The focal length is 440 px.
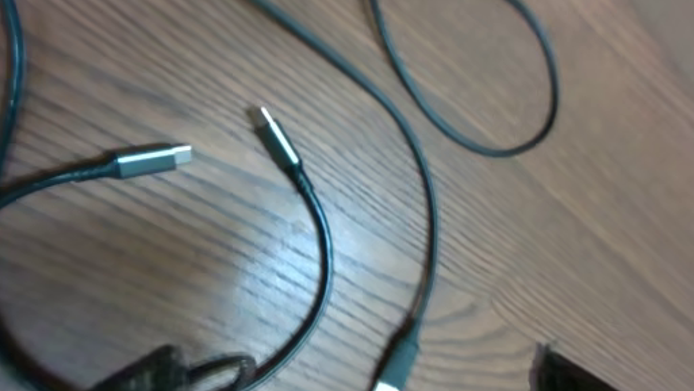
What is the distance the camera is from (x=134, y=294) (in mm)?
180

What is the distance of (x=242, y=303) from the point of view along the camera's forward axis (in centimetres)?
19.8

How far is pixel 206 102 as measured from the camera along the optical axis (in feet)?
0.635

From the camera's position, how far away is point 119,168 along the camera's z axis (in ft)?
0.572

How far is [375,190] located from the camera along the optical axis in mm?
227

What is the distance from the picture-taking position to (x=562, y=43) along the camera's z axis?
0.288 metres

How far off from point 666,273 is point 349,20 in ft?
1.034

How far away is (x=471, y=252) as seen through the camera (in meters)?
0.253

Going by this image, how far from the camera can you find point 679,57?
1.123ft

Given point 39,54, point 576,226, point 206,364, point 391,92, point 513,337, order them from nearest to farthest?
point 39,54, point 206,364, point 391,92, point 513,337, point 576,226

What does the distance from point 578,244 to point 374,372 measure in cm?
17.0

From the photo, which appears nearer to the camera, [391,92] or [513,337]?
[391,92]

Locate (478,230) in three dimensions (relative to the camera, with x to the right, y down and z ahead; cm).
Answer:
(7.7, 2.1, 25.6)

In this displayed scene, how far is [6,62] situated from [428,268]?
20.4 centimetres

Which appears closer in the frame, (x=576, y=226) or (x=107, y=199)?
(x=107, y=199)

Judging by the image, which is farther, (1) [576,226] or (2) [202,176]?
(1) [576,226]

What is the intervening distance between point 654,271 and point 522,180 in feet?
0.517

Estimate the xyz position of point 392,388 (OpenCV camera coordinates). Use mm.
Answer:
(24, 99, 219)

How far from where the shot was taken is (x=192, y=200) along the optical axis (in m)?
0.190

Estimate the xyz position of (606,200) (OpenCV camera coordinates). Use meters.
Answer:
(0.186, 0.004, 0.305)

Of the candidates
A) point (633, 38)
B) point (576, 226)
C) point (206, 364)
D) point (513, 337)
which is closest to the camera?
point (206, 364)

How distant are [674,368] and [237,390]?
0.353 m

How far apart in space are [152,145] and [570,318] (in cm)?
27.5
